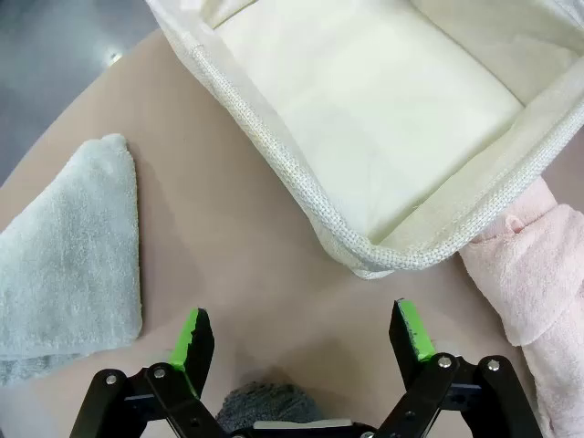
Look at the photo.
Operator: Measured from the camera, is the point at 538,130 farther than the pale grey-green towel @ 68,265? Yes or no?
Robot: No
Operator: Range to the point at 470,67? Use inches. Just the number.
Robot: 9.3
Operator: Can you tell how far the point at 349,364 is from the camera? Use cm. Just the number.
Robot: 23.1
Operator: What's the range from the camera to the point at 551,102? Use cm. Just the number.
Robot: 13.1
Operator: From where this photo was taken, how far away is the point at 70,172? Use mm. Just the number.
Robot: 221
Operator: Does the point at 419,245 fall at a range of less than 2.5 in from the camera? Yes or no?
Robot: No
